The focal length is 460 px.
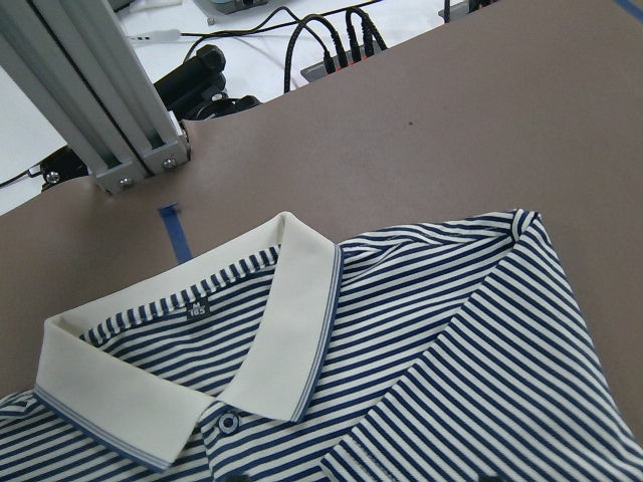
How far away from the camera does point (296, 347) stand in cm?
27.0

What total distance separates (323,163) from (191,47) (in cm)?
33.4

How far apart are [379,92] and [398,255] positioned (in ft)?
0.476

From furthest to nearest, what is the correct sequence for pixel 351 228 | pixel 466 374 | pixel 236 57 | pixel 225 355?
pixel 236 57
pixel 351 228
pixel 225 355
pixel 466 374

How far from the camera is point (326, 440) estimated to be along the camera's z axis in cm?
24.6

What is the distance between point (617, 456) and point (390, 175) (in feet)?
0.672

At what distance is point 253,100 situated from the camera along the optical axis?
17.68 inches

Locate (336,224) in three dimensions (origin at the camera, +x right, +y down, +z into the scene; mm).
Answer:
(9, -10, 313)

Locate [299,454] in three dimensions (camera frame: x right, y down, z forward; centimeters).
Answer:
(-1.2, 11.3, 24.4)

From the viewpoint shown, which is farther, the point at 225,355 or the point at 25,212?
the point at 25,212

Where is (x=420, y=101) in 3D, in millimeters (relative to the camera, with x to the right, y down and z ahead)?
(74, -105, 354)

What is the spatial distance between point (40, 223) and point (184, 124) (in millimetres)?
126

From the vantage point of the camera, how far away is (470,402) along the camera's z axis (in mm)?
241

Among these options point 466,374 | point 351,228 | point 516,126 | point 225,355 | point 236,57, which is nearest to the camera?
point 466,374

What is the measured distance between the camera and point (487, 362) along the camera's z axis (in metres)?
0.249

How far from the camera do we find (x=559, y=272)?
0.871 ft

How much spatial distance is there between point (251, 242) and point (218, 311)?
0.162ft

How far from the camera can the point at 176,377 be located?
0.902ft

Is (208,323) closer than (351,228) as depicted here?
Yes

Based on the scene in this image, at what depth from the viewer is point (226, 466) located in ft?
0.794

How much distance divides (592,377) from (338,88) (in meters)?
0.263

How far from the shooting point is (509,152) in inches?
12.77

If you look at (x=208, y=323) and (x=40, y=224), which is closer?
(x=208, y=323)
